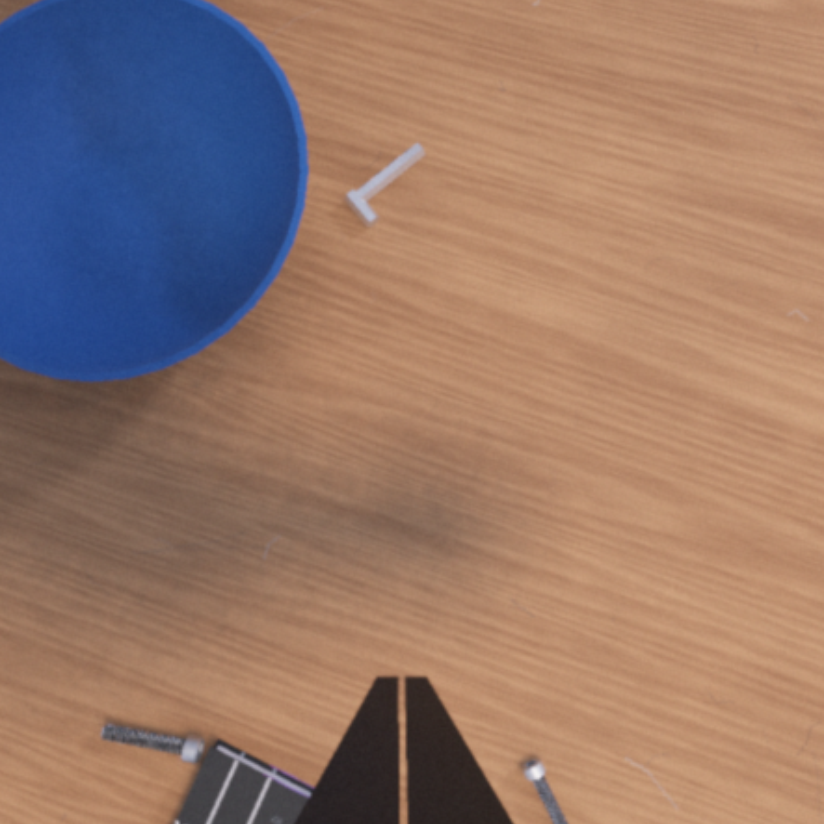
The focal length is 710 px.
Operator: The bolt at pixel (155, 741): how far in front of the fingers, along the direction the hand points?
A) 5 in
B) 3 in
Robot: A
Operator: how far from the hex key at pixel (380, 183) are the gripper tips right now
A) 8 in
B) 17 in
C) 2 in
D) 4 in
Robot: A
Operator: Tool tip moves 5 in along its heading. Still short of the bowl at pixel (106, 183) afterwards?
A) Yes
B) No
Robot: A
Operator: Which vertical way does the arm shift, in its camera's picture, to aim straight at the bolt at pixel (551, 804)?
A) down
B) up
Robot: A
Operator: Which one, up or down in the camera frame, makes the tool point straight at the bolt at pixel (155, 741)?
A) up
B) down
Robot: B
